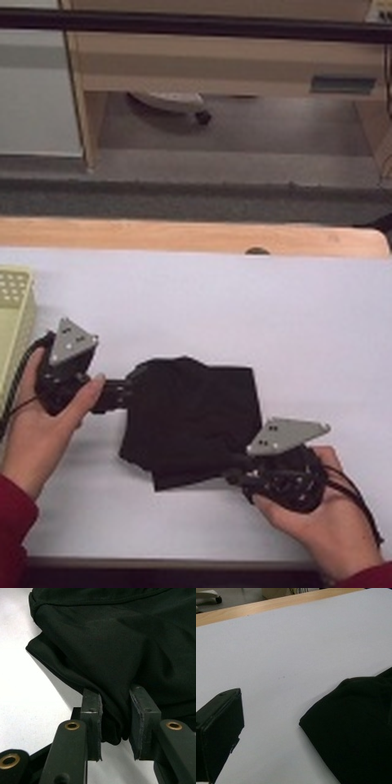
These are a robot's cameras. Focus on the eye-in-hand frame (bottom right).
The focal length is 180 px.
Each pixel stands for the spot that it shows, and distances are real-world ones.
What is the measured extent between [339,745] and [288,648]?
0.159 meters

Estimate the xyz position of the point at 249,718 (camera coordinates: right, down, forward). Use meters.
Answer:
(-0.044, 0.033, 0.176)

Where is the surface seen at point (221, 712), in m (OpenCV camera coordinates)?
(-0.030, 0.011, 0.075)

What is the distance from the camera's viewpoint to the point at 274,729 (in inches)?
6.67

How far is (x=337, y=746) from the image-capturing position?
0.154m

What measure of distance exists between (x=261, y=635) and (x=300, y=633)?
6.5 cm

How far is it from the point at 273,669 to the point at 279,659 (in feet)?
0.076

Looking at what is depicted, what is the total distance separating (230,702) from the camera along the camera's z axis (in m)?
0.083

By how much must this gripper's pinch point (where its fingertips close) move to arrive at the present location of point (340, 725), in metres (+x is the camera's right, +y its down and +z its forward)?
(0.031, 0.031, 0.052)

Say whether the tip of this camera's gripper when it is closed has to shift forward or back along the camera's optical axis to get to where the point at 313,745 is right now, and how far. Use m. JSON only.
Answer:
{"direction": "forward", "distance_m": 0.048}

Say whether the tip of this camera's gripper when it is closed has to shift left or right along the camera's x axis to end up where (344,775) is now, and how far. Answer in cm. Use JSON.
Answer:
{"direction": "right", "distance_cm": 2.8}

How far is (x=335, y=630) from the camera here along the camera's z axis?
1.000 feet

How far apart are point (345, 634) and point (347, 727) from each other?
7.40 inches

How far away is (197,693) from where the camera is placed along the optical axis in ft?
0.641

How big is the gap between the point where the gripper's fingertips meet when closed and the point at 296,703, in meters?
0.082

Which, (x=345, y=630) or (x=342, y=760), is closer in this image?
(x=342, y=760)

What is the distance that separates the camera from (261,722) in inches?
6.87

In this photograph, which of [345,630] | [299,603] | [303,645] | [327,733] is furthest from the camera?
[299,603]

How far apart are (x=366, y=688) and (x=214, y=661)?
0.629ft

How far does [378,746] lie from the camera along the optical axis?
15.0cm

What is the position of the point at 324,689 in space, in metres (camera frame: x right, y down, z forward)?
(0.036, 0.004, 0.208)

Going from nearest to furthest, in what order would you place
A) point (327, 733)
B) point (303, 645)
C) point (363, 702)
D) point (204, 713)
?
point (204, 713), point (327, 733), point (363, 702), point (303, 645)

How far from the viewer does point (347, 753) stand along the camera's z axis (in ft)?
0.491

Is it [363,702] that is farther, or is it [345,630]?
[345,630]

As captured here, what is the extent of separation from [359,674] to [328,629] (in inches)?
4.58

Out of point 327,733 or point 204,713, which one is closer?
point 204,713

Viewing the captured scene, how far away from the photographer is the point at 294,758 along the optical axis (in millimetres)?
151
